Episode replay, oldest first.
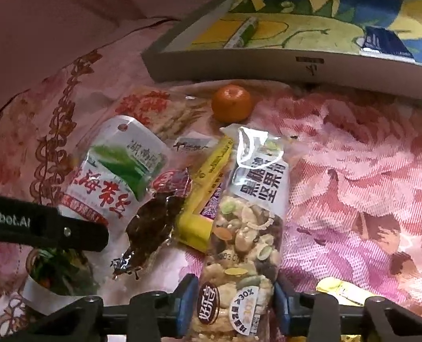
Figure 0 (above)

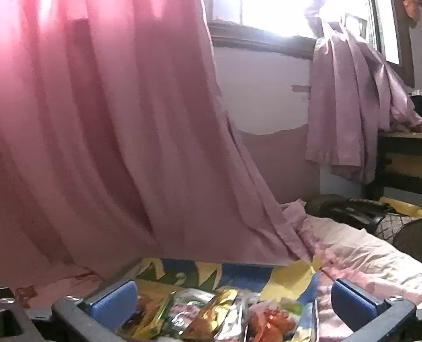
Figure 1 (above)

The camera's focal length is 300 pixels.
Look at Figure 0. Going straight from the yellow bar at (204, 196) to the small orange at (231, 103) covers 8.7 cm.
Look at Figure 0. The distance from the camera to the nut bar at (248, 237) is 12.9 cm.
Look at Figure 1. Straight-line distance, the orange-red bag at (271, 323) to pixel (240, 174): 37.8 cm.
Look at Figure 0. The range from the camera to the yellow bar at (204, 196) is 20.2 cm.
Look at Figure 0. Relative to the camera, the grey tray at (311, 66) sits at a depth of 23.4 cm.
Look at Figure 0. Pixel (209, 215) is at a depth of 19.0 cm.
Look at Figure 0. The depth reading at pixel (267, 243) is 12.7 cm.
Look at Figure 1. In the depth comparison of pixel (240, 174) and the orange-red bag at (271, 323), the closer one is the orange-red bag at (271, 323).
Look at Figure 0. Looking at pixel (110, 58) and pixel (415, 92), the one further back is pixel (110, 58).
